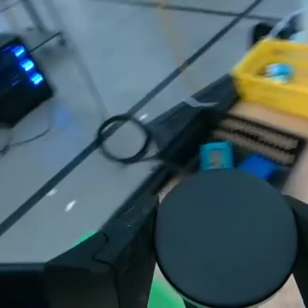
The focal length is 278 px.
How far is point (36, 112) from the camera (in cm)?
208.4
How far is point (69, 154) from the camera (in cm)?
170.5
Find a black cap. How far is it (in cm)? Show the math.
Pixel: (226, 231)
Edges: (155, 238), (297, 238)
Size in pixels = 297 - 155 = 142 px
Physical size ≈ 4.2 cm
Depth = focal length * physical size / size in pixels = 278 * 4.2 / 142 = 8.2 cm
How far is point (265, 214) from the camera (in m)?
0.09
